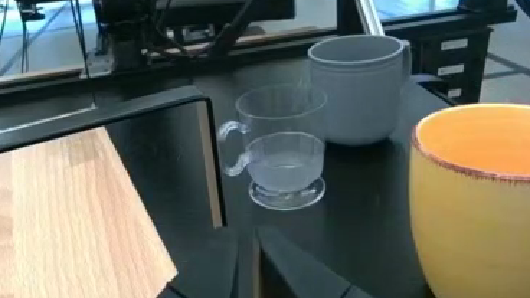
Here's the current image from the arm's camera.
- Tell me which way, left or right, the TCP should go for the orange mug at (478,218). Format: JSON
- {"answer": "right"}
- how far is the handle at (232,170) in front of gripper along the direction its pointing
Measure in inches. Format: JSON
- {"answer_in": 10.6}
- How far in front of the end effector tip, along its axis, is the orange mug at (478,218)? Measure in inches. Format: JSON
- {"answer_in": 4.3}
